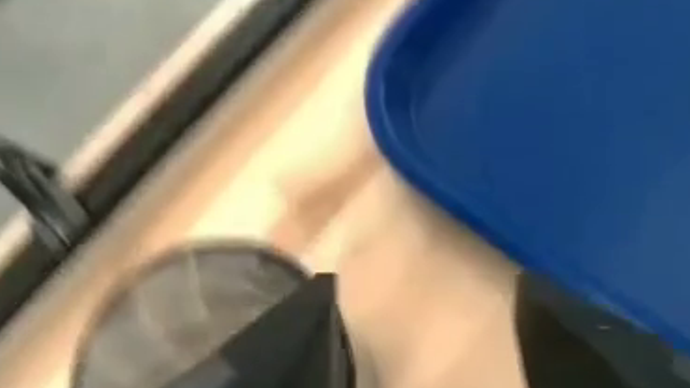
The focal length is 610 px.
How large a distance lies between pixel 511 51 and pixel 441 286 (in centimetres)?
12.9

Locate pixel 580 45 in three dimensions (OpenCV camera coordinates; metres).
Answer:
(0.123, -0.077, 0.307)

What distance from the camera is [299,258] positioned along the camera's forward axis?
0.306m

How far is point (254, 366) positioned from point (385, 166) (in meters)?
0.247

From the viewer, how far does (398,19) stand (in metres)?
0.311

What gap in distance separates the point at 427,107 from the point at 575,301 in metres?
0.233

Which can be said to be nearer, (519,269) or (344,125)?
(519,269)

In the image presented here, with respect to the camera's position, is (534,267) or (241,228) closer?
(534,267)

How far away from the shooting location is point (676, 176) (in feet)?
0.909

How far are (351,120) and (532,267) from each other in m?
0.122

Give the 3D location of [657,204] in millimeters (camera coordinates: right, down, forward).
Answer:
(147, 5, 275)

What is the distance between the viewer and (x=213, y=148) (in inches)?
13.26

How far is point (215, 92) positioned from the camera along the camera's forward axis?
344mm

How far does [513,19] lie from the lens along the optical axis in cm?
31.9

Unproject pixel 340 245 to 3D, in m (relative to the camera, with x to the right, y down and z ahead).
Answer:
(-0.002, 0.026, 0.305)

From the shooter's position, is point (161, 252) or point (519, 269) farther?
point (161, 252)

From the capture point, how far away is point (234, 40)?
0.340 meters

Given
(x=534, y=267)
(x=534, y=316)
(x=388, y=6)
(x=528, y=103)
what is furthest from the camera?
(x=388, y=6)

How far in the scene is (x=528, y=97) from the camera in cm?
30.4

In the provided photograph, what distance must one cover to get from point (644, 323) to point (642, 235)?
41mm

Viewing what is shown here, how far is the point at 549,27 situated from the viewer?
0.314 m

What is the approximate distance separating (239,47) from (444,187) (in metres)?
0.144

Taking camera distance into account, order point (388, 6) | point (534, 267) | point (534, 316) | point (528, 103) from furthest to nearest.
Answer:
point (388, 6) → point (528, 103) → point (534, 267) → point (534, 316)
